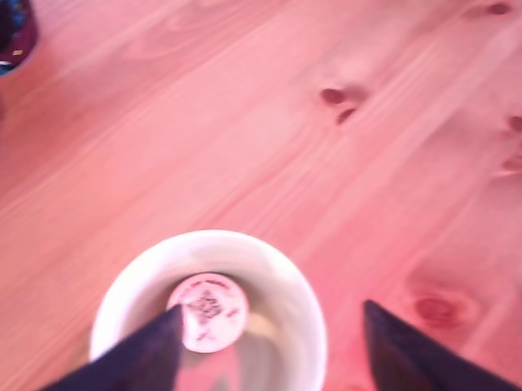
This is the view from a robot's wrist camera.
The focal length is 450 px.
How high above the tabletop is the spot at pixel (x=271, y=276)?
Approx. 7.1 centimetres
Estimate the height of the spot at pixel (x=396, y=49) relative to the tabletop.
Approx. 0.0 centimetres
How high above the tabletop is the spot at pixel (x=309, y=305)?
Approx. 7.8 centimetres
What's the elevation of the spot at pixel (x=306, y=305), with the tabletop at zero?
Approx. 7.7 centimetres
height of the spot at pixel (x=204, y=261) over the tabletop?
Approx. 6.4 centimetres
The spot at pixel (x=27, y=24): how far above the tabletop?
Approx. 2.2 centimetres
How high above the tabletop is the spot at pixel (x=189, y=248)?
Approx. 7.6 centimetres
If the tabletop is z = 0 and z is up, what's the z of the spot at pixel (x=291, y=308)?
Approx. 6.9 centimetres
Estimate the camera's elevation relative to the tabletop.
Approx. 24.1 centimetres
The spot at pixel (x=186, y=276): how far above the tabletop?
Approx. 5.5 centimetres
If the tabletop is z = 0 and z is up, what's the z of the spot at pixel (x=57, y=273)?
Approx. 0.0 centimetres
